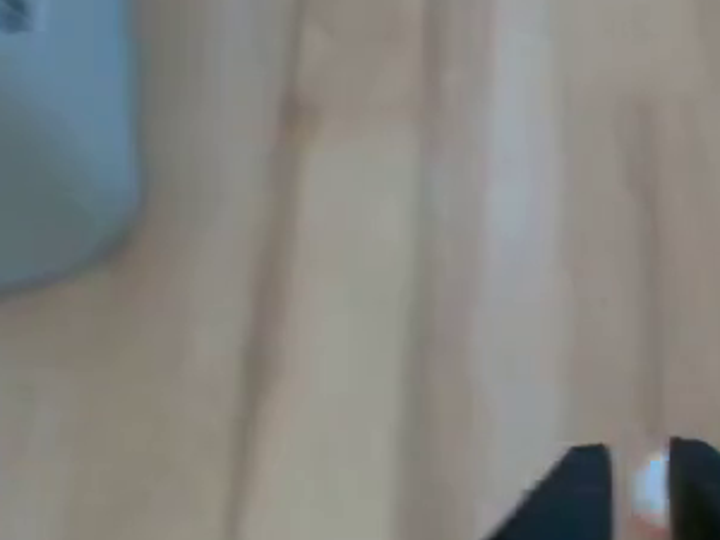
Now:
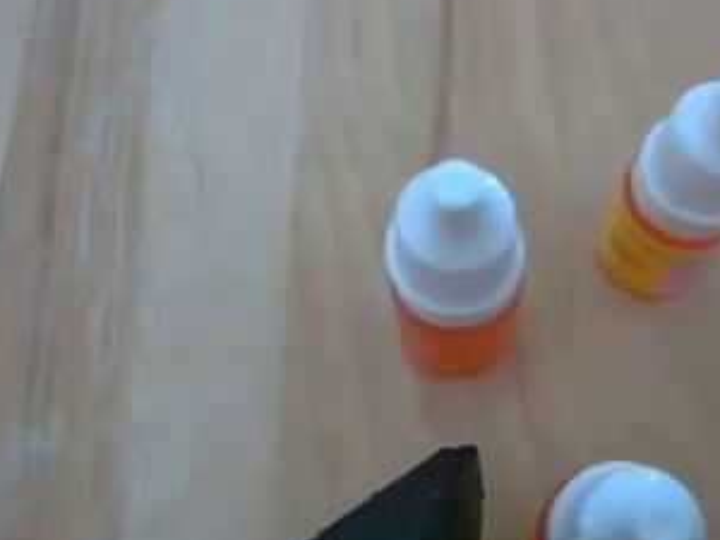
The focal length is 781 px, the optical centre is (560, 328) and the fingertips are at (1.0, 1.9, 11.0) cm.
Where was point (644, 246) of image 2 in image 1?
out of view
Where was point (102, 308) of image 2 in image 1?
[455, 475]
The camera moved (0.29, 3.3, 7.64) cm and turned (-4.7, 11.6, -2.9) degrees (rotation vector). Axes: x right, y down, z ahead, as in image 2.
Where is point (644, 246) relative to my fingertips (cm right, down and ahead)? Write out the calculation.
In image 1: out of view, so can't triangulate
Depth by eye ≈ 11.7 cm
Right of the camera = (x - centre x) * depth / focal length = (644 - 560) * 11.7 / 781 = 1.3 cm
Down from the camera = (y - centre y) * depth / focal length = (246 - 328) * 11.7 / 781 = -1.2 cm
From the fingertips = (right, down, depth) - fingertips = (1.3, -1.2, 11.7) - (1.0, 1.9, 11.0) = (0.3, -3.1, 0.7) cm
Is that point where the fingertips would close? no
